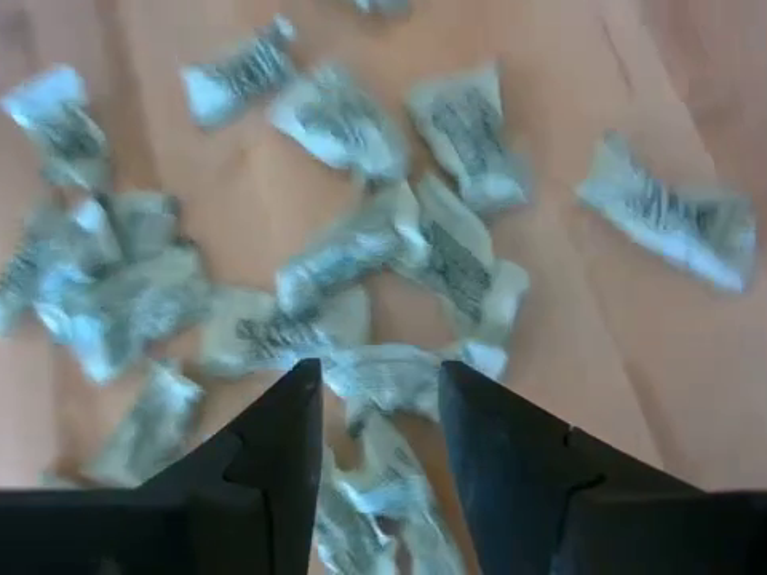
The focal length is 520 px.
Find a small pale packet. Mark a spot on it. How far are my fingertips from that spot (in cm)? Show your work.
Where the fingertips would meet: at (383, 382), depth ≈ 11.0 cm
Small pale packet: at (694, 226), depth ≈ 14.5 cm
Forward = object depth - fingertip depth = 14.5 - 11.0 = 3.5 cm
Right of the fingertips ≈ 9.2 cm
Down from the fingertips ≈ -3.8 cm
Straight-line distance = sqrt(forward^2 + right^2 + down^2) = sqrt(3.5^2 + 9.2^2 + (-3.8)^2) = 10.6 cm
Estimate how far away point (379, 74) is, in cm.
18.5
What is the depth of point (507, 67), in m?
0.174
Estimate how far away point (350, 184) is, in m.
0.182
